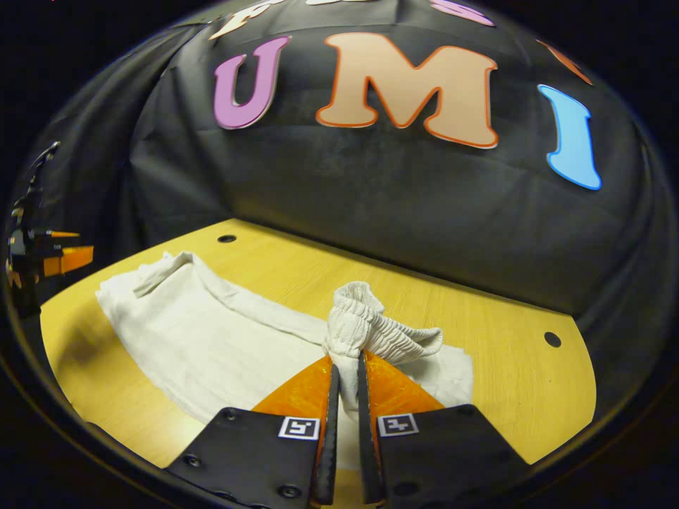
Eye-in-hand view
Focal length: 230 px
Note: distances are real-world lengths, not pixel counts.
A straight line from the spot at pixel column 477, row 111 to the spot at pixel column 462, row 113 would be 4 cm long.
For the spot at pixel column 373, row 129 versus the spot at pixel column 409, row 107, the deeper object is the spot at pixel column 373, row 129.
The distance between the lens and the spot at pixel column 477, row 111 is 31 cm.
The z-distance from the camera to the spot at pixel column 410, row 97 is 35 cm.
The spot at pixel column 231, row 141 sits 56 cm from the camera.
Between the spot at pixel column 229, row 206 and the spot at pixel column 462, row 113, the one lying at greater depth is the spot at pixel column 229, row 206.
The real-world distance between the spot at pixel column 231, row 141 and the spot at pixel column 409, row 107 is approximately 51 cm.
